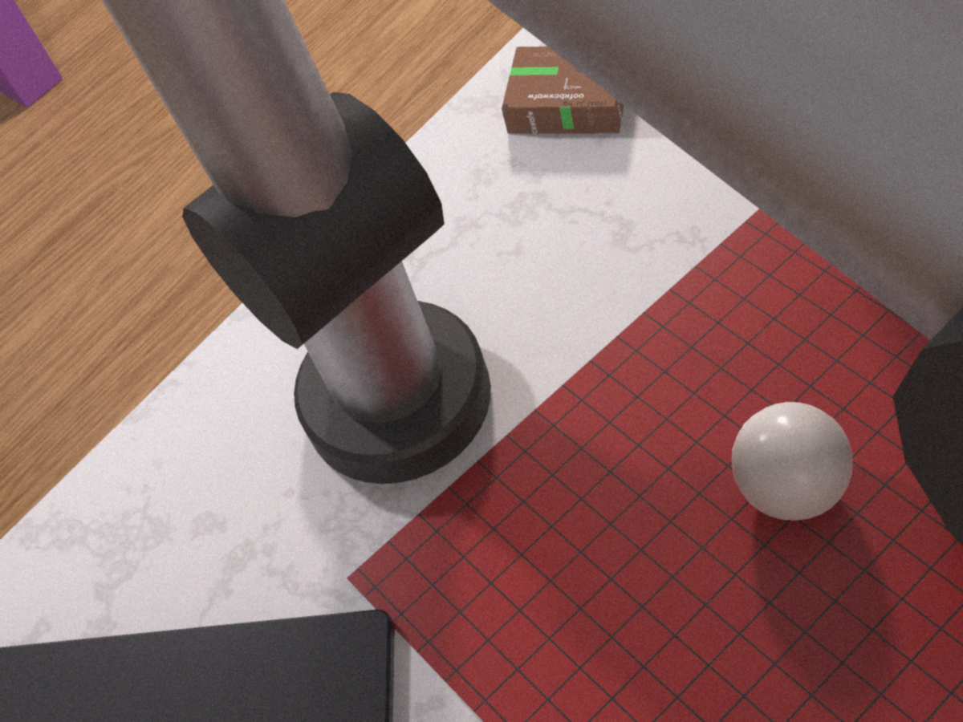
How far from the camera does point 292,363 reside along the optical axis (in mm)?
880

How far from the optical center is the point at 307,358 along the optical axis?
2.738 feet

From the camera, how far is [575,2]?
27.4cm

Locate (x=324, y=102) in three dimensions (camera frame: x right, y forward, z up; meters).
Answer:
(-0.078, 0.624, 0.129)

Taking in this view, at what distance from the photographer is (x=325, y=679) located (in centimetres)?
72.6

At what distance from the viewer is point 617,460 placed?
784mm

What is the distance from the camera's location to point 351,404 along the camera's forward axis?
782 millimetres

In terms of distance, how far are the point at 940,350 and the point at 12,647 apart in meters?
0.69

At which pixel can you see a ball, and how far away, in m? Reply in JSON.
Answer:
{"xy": [792, 461], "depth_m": 0.690}

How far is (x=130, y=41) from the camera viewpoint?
0.57 m

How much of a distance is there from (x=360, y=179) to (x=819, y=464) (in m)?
0.29

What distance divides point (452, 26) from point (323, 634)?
1.72 meters

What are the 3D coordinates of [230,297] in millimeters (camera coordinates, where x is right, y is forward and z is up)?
(-403, 2010, 103)

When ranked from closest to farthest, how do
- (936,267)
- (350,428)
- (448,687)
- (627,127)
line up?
(936,267)
(448,687)
(350,428)
(627,127)

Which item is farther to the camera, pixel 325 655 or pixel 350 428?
pixel 350 428

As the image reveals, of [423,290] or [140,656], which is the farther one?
[423,290]

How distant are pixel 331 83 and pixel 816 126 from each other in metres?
2.09

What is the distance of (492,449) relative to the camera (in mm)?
807
